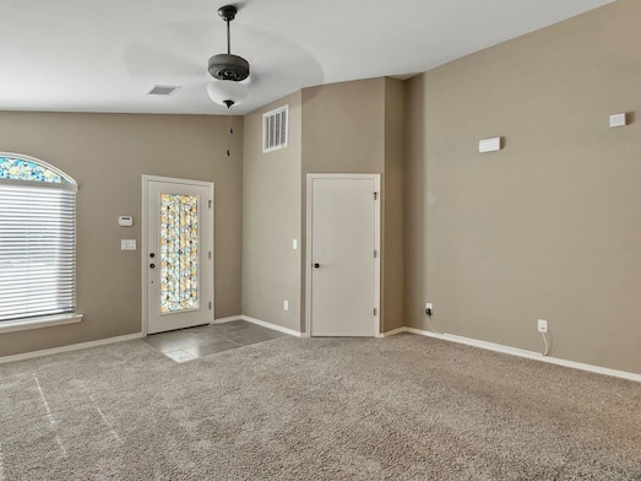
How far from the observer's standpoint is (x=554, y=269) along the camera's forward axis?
3933mm

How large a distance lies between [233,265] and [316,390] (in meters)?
2.99

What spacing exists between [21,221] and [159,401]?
2643 mm

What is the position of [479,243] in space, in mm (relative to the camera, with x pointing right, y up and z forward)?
(1791, -32, 4473)

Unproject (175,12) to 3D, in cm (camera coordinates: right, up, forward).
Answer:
(-104, 163, 266)

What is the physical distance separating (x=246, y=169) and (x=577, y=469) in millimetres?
4935

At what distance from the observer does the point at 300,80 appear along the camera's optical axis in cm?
449

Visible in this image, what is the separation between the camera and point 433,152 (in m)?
4.87

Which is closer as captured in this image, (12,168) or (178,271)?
(12,168)

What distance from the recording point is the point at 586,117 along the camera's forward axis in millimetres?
3718

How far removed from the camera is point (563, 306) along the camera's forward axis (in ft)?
12.7

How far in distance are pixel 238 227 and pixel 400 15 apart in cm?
366

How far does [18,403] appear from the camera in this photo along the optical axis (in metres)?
2.88

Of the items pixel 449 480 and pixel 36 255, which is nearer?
pixel 449 480

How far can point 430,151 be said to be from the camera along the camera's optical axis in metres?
4.89

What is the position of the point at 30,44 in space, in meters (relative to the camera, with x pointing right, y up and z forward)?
(-2.16, 1.45, 2.69)

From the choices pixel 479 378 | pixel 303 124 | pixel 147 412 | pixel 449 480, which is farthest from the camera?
pixel 303 124

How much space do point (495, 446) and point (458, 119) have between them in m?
3.51

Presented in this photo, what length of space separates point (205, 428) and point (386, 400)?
139 centimetres

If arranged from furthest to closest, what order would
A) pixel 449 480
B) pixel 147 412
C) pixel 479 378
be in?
pixel 479 378, pixel 147 412, pixel 449 480

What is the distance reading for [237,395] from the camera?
10.2 ft

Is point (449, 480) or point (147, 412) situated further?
point (147, 412)

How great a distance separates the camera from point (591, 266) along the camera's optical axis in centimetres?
372
